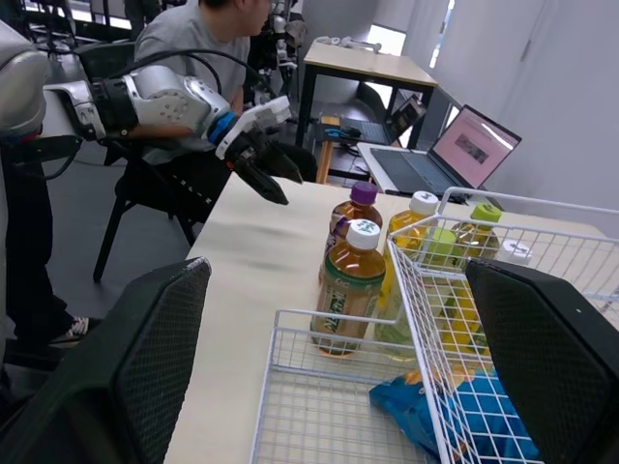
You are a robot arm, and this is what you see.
Pixel [162, 342] sits 7.0 centimetres from the camera.
As the crow flies, pixel [227, 422] to pixel [268, 172] is 31.4 centimetres.
The picture puts pixel [234, 33] at a depth of 94.1 centimetres.
The camera depth at pixel [227, 422] is 32.6 centimetres.
